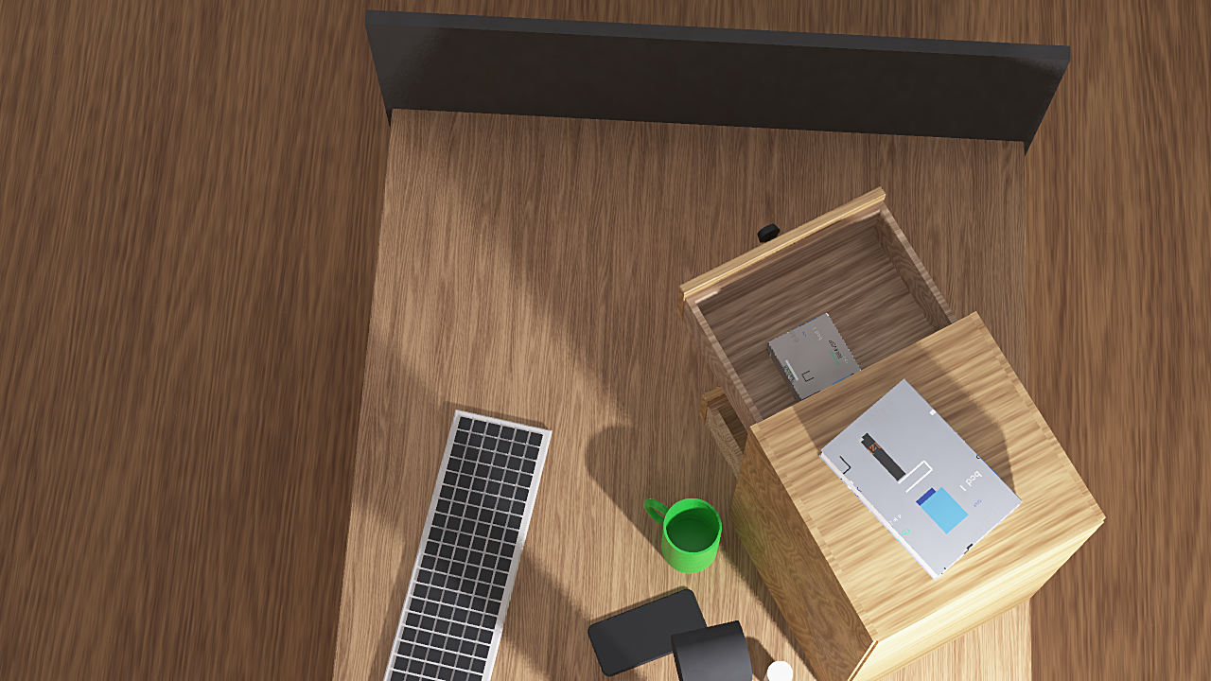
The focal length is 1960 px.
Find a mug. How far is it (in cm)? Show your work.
Pixel: (688, 532)
Endpoints: (682, 500), (682, 571)
Size in the image = 571 - 500 = 71 px
Actual size ≈ 8.9 cm
Depth = focal length * actual size / size in the image = 1960 * 8.9 / 71 = 245.7 cm
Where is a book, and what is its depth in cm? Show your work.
Pixel: (920, 479)
Endpoints: (861, 415), (978, 540)
Size in the image = sqrt((978 - 861)^2 + (540 - 415)^2) = 171 px
Actual size ≈ 18.3 cm
Depth = focal length * actual size / size in the image = 1960 * 18.3 / 171 = 209.8 cm
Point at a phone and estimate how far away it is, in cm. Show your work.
Pixel: (643, 632)
Endpoints: (595, 652), (701, 612)
Size in the image = sqrt((701 - 595)^2 + (652 - 612)^2) = 113 px
Actual size ≈ 14.4 cm
Depth = focal length * actual size / size in the image = 1960 * 14.4 / 113 = 249.8 cm
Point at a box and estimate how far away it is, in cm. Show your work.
Pixel: (812, 357)
Endpoints: (780, 373), (843, 341)
Size in the image = sqrt((843 - 780)^2 + (373 - 341)^2) = 71 px
Actual size ≈ 8.2 cm
Depth = focal length * actual size / size in the image = 1960 * 8.2 / 71 = 226.4 cm
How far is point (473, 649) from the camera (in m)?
2.463
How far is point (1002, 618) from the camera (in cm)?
249.2
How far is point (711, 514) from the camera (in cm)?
245.3
